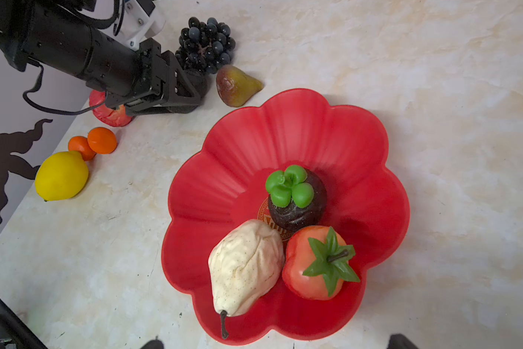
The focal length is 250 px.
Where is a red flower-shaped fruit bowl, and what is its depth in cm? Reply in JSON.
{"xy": [296, 130], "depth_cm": 30.2}
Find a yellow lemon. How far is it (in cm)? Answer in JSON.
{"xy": [60, 180], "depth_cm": 41.9}
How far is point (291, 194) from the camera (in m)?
0.234
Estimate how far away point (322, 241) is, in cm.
20.3
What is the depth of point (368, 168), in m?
0.241
